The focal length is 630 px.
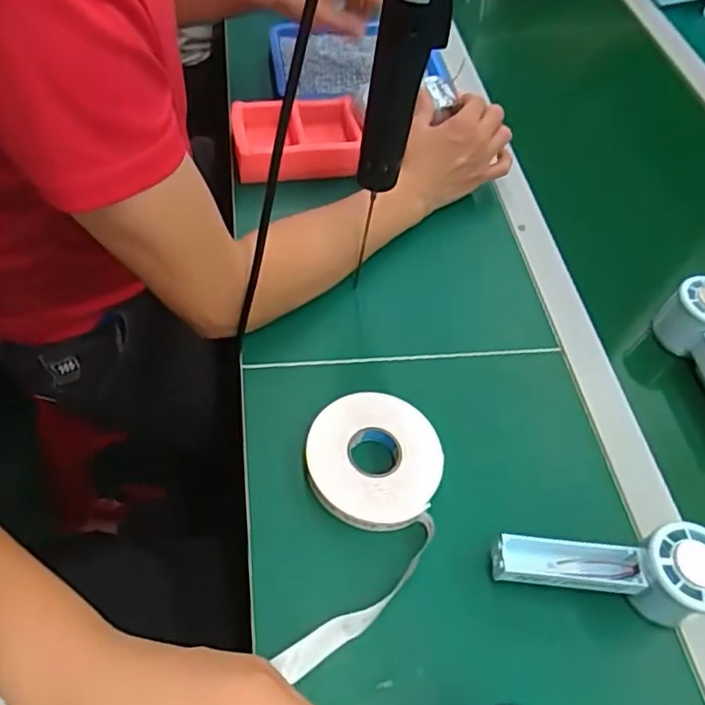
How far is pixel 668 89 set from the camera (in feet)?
5.173

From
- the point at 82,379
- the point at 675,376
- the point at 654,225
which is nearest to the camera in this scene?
the point at 675,376

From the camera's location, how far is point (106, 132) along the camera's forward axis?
37.3 cm

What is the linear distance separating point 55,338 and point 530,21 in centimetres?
110.3

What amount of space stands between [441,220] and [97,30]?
0.432 meters

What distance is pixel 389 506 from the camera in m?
0.477

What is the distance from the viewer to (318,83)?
0.800m

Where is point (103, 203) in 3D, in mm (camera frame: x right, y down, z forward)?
(-161, -96, 391)

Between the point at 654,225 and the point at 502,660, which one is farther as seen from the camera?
the point at 654,225

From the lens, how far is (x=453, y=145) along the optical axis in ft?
2.139

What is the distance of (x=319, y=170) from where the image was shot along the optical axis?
687 mm

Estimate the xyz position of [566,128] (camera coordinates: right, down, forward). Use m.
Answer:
(0.598, -0.631, 1.780)

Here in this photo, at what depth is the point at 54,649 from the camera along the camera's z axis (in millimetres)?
272

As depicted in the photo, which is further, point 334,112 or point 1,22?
point 334,112

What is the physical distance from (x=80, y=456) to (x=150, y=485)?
0.398 ft

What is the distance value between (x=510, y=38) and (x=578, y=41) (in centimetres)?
15.9

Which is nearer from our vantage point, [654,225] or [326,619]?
[326,619]

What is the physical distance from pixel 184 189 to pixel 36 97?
117 millimetres

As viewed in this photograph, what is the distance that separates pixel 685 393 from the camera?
635mm

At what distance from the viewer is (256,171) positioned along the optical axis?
67.0cm

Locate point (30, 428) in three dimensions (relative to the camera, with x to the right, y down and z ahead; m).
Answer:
(-0.494, 0.116, 0.937)

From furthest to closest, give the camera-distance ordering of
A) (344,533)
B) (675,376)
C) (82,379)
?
(82,379) > (675,376) > (344,533)

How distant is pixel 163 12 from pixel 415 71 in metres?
0.236
